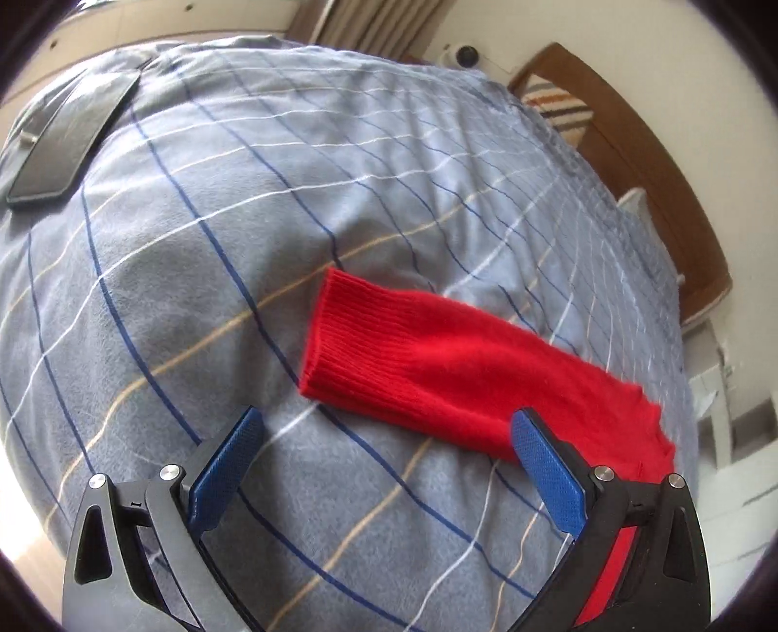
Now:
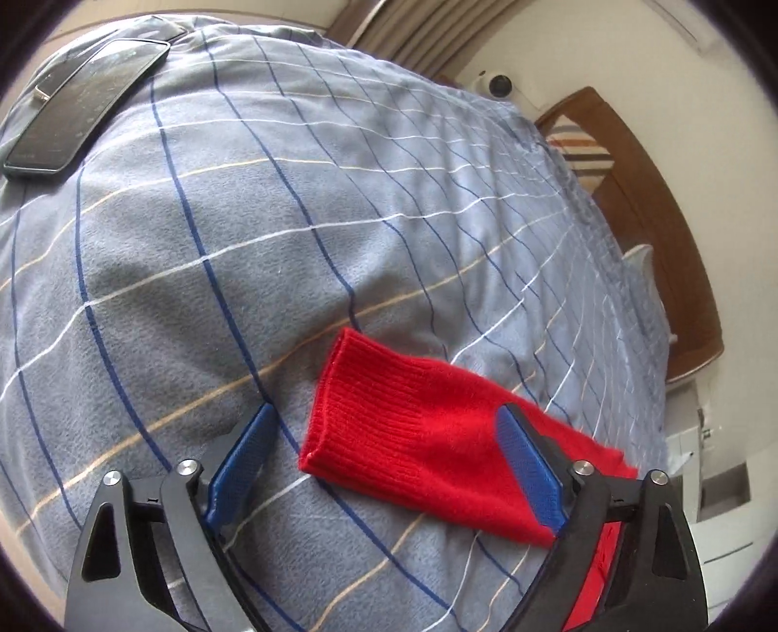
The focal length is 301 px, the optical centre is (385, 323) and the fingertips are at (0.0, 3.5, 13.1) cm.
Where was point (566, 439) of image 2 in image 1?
[574, 368]
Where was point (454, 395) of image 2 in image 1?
[445, 324]
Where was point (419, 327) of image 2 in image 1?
[402, 265]
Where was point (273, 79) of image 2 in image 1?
[239, 84]
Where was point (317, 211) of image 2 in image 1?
[294, 178]
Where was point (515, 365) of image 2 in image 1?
[506, 296]
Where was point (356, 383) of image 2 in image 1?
[345, 315]
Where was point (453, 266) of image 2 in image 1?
[430, 215]
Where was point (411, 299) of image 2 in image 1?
[389, 241]
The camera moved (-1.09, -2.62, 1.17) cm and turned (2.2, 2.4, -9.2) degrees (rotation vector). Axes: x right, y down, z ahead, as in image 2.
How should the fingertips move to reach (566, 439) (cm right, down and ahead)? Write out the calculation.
In image 1: (574, 368)
Lens distortion: too large to triangulate
Depth ~ 20.5 cm
Right of the camera ~ 15.3 cm
Down from the camera ~ 9.8 cm
From the fingertips = (right, down, depth) - fingertips = (15.3, 9.8, 20.5) - (0.0, 3.5, 13.1) = (15.3, 6.3, 7.4) cm
If I closed now, would that point be between the fingertips? no
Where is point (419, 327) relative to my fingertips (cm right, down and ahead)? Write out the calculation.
In image 1: (402, 265)
Lens distortion: small
Without the rotation = (402, 265) rotated by (-2.2, -2.4, 9.2) degrees = (397, 279)
Shift in y = 279 - 327 = -48 px
Pixels from centre = 279 - 323 = -44 px
Depth = (focal length * move down - pixels from centre * move ahead) / shift = (301 * (-2.62) - (-44) * 1.17) / (-48) = (-788.62 - (-51.48)) / (-48) = -737.14 / (-48) = 15.4 cm
Right of the camera = (x - centre x) * depth / focal length = (419 - 385) * 15.4 / 301 = 1.7 cm
Down from the camera = (y - centre y) * depth / focal length = (327 - 323) * 15.4 / 301 = 0.2 cm
From the fingertips = (right, down, depth) - fingertips = (1.7, 0.2, 15.4) - (0.0, 3.5, 13.1) = (1.7, -3.3, 2.3) cm
If I closed now, would that point be between the fingertips? no
